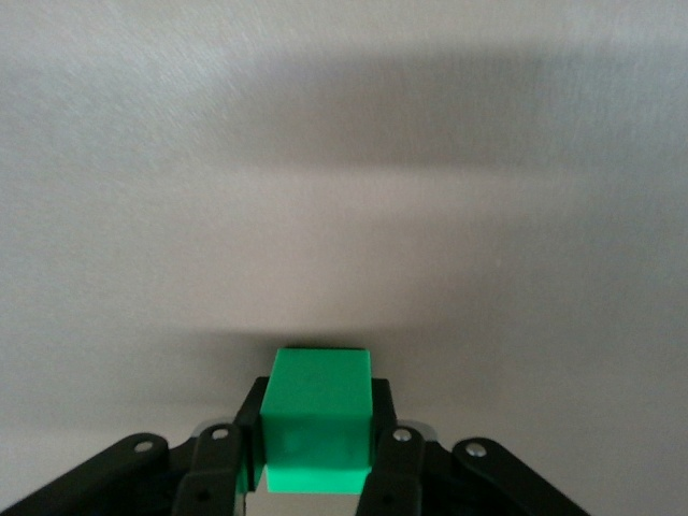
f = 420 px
- required jaw opening for the green cube at (316, 420) (inches): 1.4
- the green cube at (316, 420) distance from viewpoint (inches): 5.0
